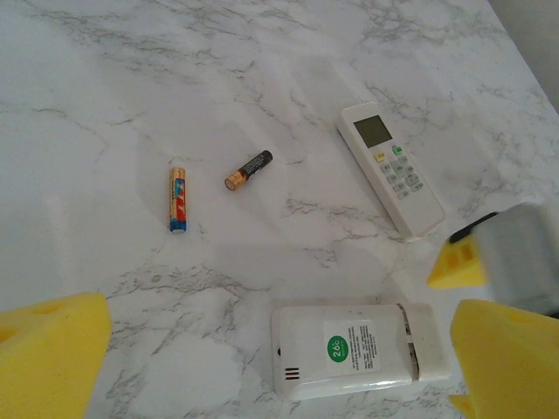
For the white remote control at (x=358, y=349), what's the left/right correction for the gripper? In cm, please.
right by 4.9
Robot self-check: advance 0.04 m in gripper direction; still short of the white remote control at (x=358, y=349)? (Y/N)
Y.
